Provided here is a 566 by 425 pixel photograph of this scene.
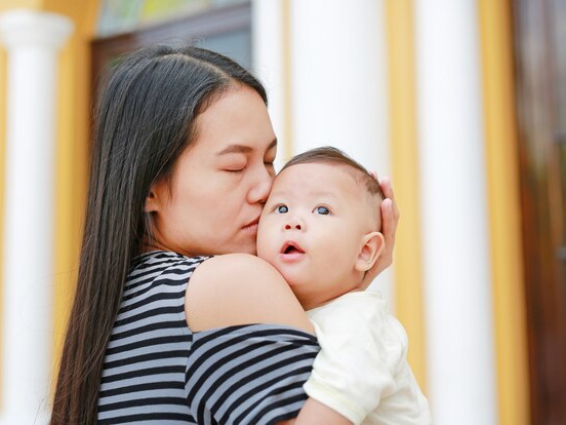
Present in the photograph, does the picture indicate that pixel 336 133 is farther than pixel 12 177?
No

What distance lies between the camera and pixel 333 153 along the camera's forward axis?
134cm

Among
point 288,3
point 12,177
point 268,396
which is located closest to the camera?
point 268,396

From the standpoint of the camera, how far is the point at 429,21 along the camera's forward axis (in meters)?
3.15

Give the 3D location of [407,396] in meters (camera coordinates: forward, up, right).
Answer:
(1.19, -0.27, 0.19)

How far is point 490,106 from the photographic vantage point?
10.7ft

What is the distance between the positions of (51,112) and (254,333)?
3742mm

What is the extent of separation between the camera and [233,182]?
4.12 ft

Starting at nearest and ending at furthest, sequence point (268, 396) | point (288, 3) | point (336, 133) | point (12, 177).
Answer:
point (268, 396)
point (336, 133)
point (288, 3)
point (12, 177)

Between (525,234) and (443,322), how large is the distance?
560 mm

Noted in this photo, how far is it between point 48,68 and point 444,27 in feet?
7.92

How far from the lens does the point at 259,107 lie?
130cm

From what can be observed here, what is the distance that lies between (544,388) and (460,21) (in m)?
1.48

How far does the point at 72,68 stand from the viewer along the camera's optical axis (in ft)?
15.6

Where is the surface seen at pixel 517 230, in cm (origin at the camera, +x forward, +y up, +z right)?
(326, -7, 95)

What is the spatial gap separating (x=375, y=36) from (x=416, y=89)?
27cm

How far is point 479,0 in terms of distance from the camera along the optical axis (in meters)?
3.29

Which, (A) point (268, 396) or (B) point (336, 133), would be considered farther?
(B) point (336, 133)

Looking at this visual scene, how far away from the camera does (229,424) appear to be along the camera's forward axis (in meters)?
1.01

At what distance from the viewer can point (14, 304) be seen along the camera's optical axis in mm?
4236

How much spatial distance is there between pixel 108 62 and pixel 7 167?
87cm

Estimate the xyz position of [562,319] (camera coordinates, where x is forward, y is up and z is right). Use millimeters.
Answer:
(3170, -423, 1103)
